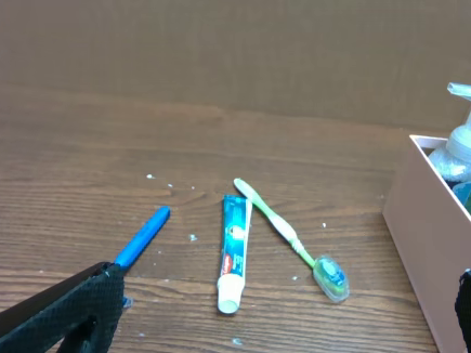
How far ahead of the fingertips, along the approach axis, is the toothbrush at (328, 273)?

Approximately 15.4 cm

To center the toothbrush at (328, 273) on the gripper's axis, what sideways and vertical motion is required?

3.4 cm right, 14.6 cm down

